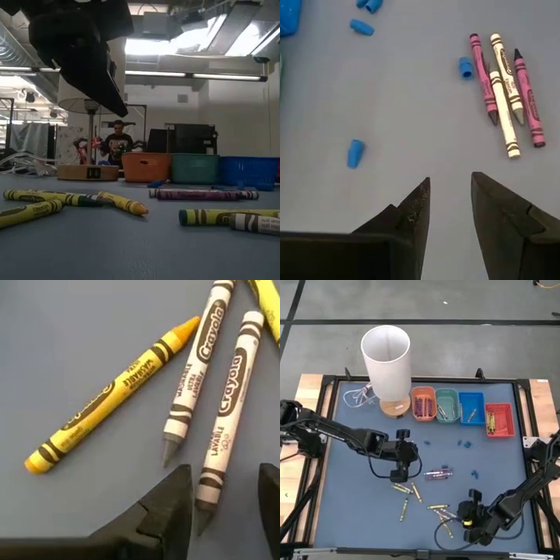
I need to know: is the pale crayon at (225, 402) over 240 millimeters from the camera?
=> No
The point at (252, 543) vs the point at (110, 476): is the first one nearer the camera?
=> Yes
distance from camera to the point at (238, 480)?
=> The point at (238, 480) sits about 105 millimeters away.
